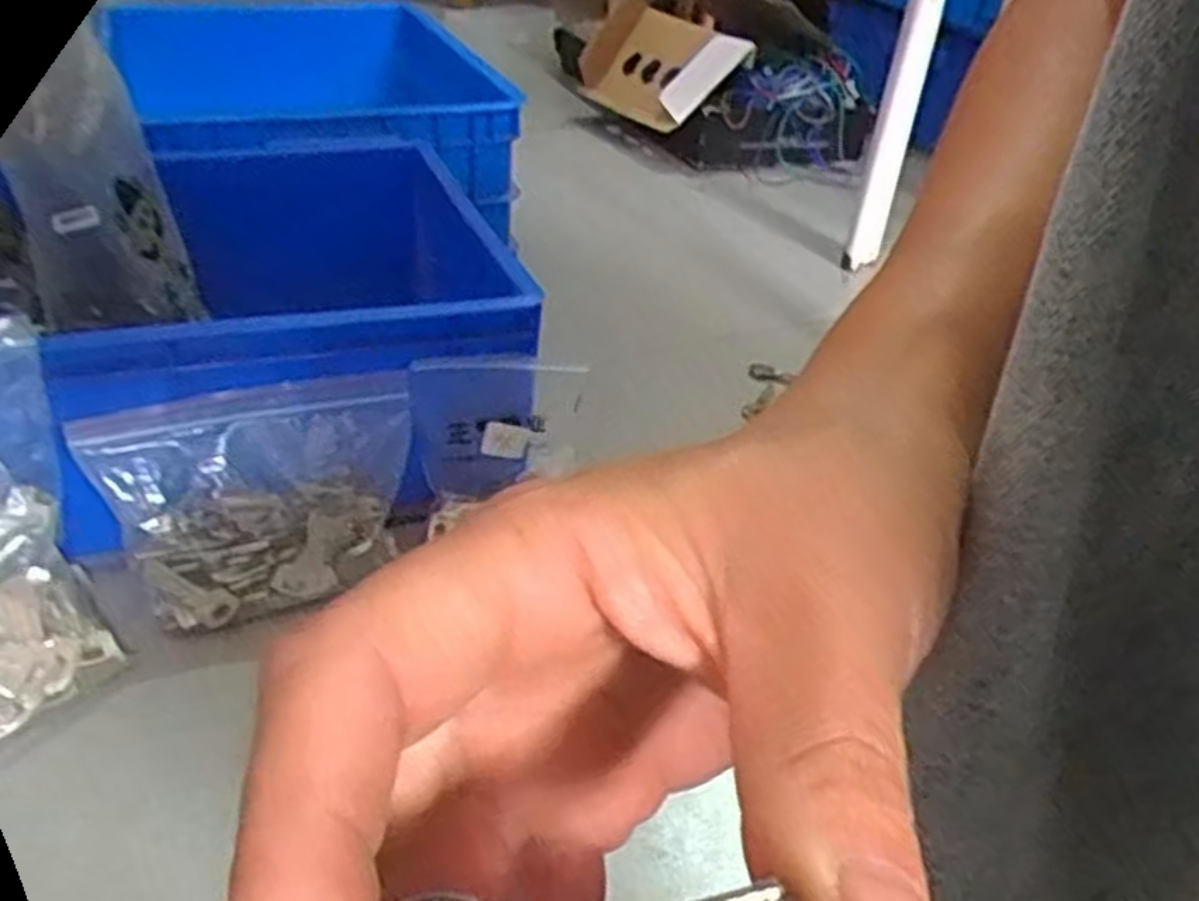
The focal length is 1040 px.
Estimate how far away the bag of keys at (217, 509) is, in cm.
54.6
